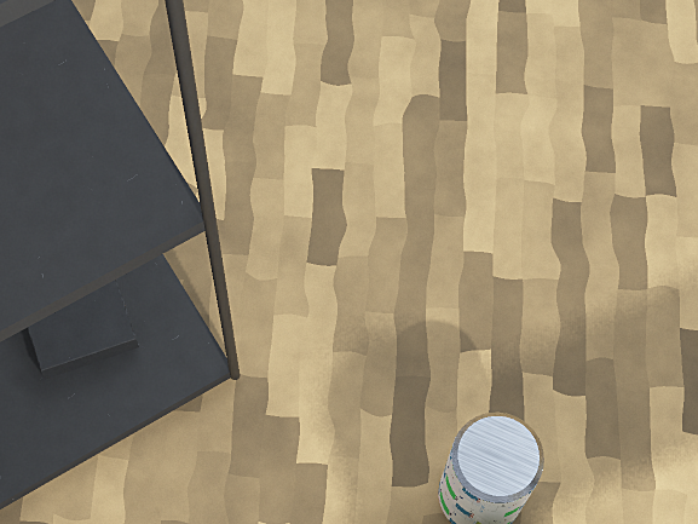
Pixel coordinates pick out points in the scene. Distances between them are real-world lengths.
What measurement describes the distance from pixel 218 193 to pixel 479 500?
1.213 feet

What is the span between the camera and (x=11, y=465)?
1110 mm

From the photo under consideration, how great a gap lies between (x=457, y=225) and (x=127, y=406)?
0.31m

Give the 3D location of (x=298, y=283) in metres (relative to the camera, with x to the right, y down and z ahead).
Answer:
(-0.042, 0.018, 1.189)

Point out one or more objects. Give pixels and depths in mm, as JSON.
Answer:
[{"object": "can", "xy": [490, 472], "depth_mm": 1007}]

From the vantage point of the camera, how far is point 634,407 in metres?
1.16

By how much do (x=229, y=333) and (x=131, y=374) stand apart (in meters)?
0.13

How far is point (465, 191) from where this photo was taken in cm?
122.5

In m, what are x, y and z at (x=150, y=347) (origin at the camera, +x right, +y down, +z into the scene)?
(-0.159, 0.069, 1.149)

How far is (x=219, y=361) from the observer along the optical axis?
114.6 cm

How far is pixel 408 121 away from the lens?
49.17 inches

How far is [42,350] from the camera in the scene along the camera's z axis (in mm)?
1123

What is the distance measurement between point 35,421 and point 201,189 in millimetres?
380

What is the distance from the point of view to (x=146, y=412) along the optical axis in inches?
44.45

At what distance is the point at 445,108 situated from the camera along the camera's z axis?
125.5 centimetres
